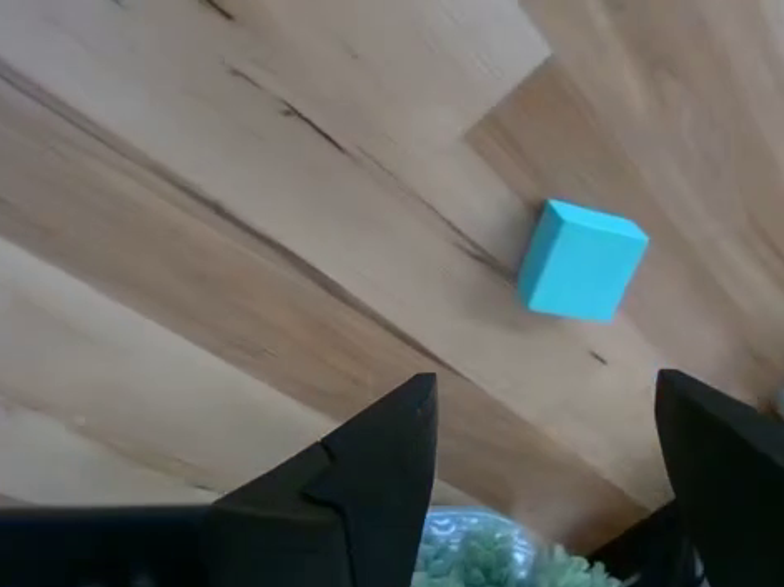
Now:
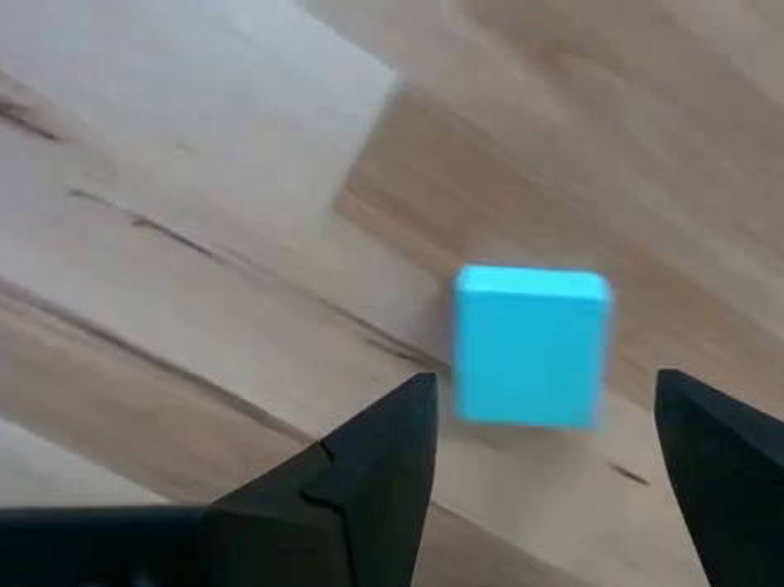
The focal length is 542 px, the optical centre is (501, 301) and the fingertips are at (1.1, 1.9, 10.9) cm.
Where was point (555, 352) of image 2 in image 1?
[607, 270]
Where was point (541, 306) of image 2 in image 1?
[611, 239]
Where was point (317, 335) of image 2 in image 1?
[414, 233]
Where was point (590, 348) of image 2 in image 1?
[625, 271]
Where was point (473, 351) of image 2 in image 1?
[552, 264]
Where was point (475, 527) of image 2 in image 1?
[478, 389]
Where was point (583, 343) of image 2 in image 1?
[622, 267]
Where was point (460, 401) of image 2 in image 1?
[529, 299]
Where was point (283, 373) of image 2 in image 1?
[373, 259]
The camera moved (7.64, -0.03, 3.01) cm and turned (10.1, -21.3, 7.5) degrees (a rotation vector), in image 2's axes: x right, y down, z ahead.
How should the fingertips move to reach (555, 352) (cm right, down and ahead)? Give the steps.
In image 1: (607, 270)
Lens distortion: small
With the camera's turn undone = (607, 270) rotated by (-10.1, 21.3, -7.5) degrees = (846, 339)
Disparity in x = 846 − 555 = 291 px
Pixels from centre = 846 − 501 = 345 px
Depth = (focal length × move right − pixels from centre × move ahead) ÷ disparity = (542 × 7.64 − 345 × 3.01) ÷ 291 = (4140.88 − 1038.45) ÷ 291 = 3102.43 ÷ 291 = 10.7 cm
Right of the camera = (x − centre x) × depth ÷ focal length = (555 − 501) × 10.7 ÷ 542 = 1.1 cm
Down from the camera = (y − centre y) × depth ÷ focal length = (352 − 301) × 10.7 ÷ 542 = 1.0 cm
From the fingertips = (right, down, depth) − fingertips = (1.1, 1.0, 10.7) − (1.1, 1.9, 10.9) = (0.0, -0.9, -0.2) cm
Between the fingers? yes
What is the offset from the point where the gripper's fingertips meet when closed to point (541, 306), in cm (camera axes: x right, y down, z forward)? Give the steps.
In image 1: (611, 239)
Lens distortion: small
With the camera's turn undone = (611, 239) rotated by (-10.1, 21.3, -7.5) degrees = (843, 303)
Disparity in x = 843 − 541 = 302 px
Pixels from centre = 843 − 501 = 342 px
Depth = (focal length × move right − pixels from centre × move ahead) ÷ disparity = (542 × 7.64 − 342 × 3.01) ÷ 302 = (4140.88 − 1029.42) ÷ 302 = 3111.46 ÷ 302 = 10.3 cm
Right of the camera = (x − centre x) × depth ÷ focal length = (541 − 501) × 10.3 ÷ 542 = 0.8 cm
Down from the camera = (y − centre y) × depth ÷ focal length = (306 − 301) × 10.3 ÷ 542 = 0.1 cm
From the fingertips = (right, down, depth) − fingertips = (0.8, 0.1, 10.3) − (1.1, 1.9, 10.9) = (-0.3, -1.8, -0.6) cm
Between the fingers? no
